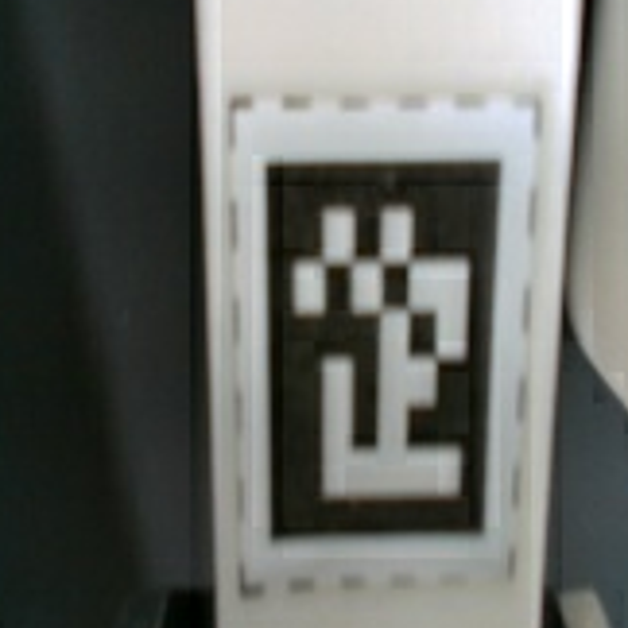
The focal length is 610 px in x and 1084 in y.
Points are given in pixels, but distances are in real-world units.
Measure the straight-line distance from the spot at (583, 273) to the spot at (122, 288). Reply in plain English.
Estimated: 7.2 cm.

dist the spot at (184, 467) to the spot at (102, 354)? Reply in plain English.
roughly 1.7 cm

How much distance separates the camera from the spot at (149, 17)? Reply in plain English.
Close to 8.9 cm.

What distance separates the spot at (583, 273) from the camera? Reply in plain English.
9.6 cm or so.

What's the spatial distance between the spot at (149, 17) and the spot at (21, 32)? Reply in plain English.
Just about 1.8 cm.

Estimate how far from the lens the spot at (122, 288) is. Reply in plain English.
That's 9.7 cm.

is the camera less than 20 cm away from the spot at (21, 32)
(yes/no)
yes

